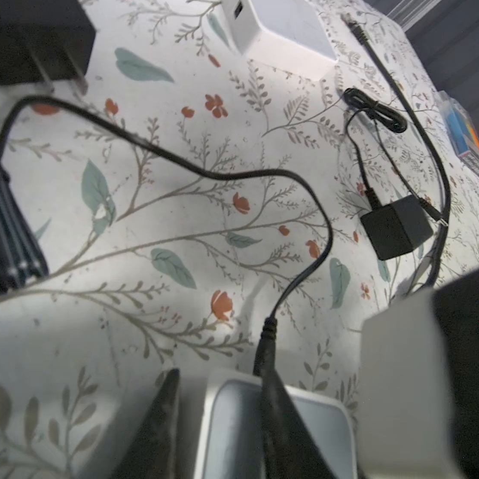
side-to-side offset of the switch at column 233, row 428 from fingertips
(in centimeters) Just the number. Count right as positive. 0.4
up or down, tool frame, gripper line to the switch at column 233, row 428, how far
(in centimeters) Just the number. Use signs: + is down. 0.3
